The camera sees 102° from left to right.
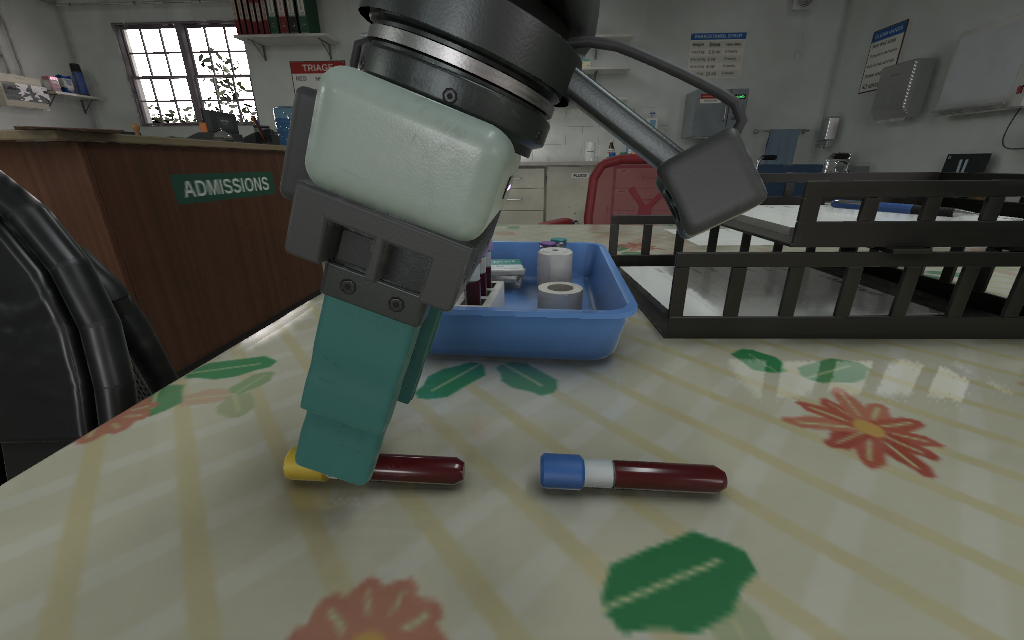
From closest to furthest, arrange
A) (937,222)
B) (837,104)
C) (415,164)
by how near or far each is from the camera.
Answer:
(415,164) < (937,222) < (837,104)

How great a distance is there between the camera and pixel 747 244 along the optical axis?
1.912 feet

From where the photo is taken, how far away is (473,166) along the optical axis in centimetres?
10.2

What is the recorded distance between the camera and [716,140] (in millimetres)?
118

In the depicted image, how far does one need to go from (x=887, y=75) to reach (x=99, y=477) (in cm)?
424.0

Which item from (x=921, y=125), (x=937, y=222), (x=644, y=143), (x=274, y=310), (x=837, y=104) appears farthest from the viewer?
(x=837, y=104)

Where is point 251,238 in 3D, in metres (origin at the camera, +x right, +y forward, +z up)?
(-1.366, 2.178, 0.427)

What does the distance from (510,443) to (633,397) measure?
0.093 meters

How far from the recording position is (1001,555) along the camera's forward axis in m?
0.160

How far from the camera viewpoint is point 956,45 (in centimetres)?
243.6

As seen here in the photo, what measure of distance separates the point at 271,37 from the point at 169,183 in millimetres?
2648

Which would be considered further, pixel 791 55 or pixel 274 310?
pixel 791 55

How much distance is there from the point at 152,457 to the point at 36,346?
16.7cm

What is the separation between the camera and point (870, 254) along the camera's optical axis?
0.330 meters

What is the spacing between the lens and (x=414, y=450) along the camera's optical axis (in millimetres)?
221

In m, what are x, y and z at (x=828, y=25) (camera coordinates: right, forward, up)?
(2.638, 3.461, 2.454)

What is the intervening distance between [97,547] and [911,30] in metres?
4.440

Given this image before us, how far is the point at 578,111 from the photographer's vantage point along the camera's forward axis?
3.779m

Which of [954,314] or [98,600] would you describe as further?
[954,314]

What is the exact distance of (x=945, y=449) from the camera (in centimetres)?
22.0

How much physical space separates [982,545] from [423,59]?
10.56 inches

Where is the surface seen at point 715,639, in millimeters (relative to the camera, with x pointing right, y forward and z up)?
(65, 133, -102)

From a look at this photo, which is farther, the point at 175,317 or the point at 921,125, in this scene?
the point at 921,125
